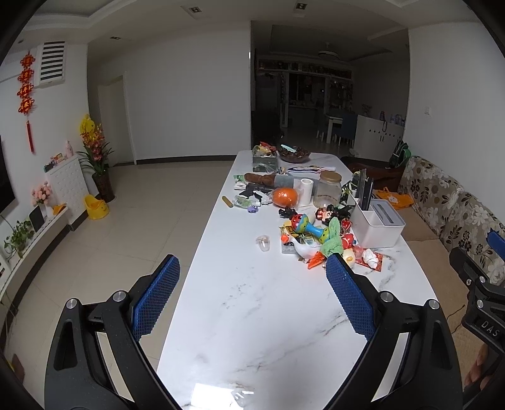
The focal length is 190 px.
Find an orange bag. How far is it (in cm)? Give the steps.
Position in the image: (285, 197)
Endpoints: (272, 197), (297, 198)
Apparent size = √((297 − 272)² + (198 − 197)²) = 25 px
Actual size ≈ 10.5 cm
Depth = focal length × actual size / apparent size = 190 × 10.5 / 25 = 79.8 cm
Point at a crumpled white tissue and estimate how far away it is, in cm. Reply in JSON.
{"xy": [370, 257], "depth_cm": 50.3}
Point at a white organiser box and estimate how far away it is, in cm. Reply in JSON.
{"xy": [377, 225], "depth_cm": 53.1}
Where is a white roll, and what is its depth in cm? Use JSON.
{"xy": [305, 191], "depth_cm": 79.4}
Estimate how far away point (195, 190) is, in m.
2.483
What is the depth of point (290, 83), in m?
5.114
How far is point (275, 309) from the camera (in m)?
0.425
